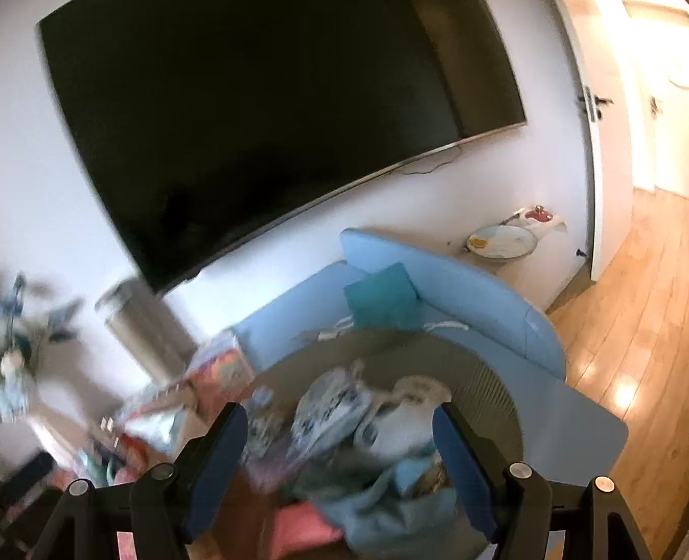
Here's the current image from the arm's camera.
Question: How far is the spot at (313, 227) from me, looking through this camera, in metres? No need to be exact. Answer in JSON.
Answer: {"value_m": 0.61}

Question: How much extra distance from the camera does the spot at (234, 308) have compared with the blue bench at (461, 290), in metres? No need to be exact. Answer in JSON.
Answer: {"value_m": 0.21}

Question: What is the true 3D distance from the packet at (329, 412) to the blue bench at (461, 290), in metres? No need to be exact. Answer in JSON.
Answer: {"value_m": 0.23}

